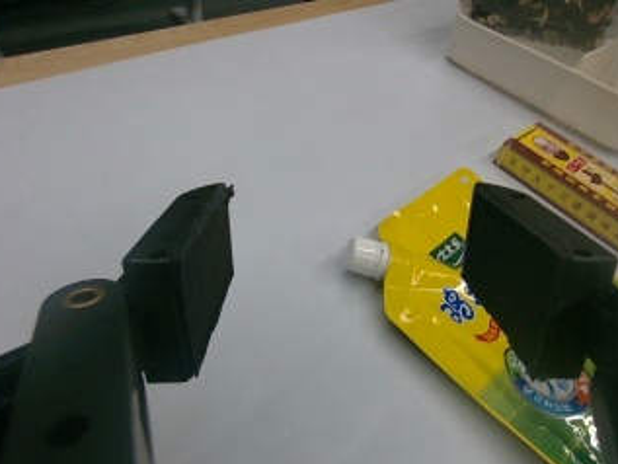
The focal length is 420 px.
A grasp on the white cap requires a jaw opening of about 2.3 cm.
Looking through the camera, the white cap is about 23.3 cm away.
